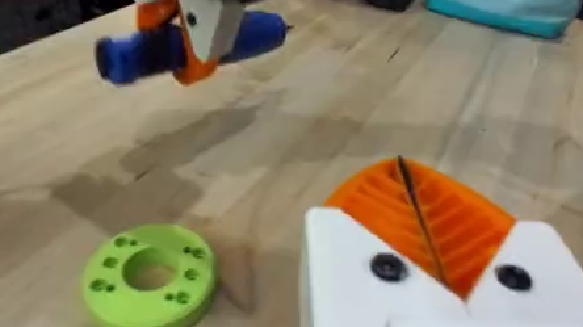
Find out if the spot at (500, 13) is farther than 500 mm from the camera yes
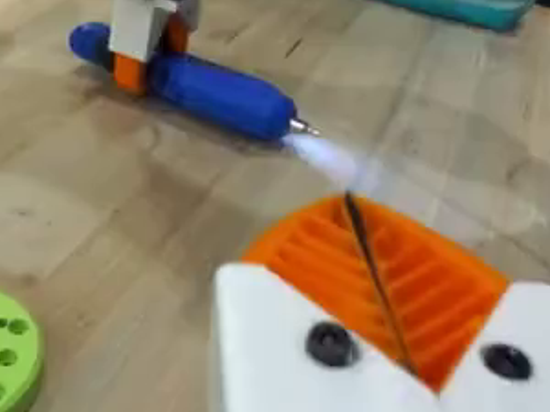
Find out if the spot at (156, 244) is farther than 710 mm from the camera no
